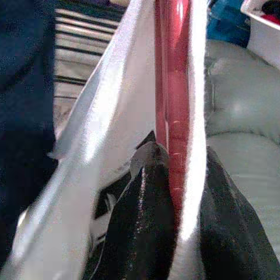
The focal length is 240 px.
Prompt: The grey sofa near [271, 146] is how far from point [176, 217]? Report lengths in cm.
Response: 65 cm.

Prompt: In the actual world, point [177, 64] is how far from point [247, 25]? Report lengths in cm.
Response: 99 cm.

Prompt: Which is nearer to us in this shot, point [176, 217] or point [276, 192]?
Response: Point [176, 217].

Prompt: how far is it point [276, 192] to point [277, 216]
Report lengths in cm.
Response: 6 cm.

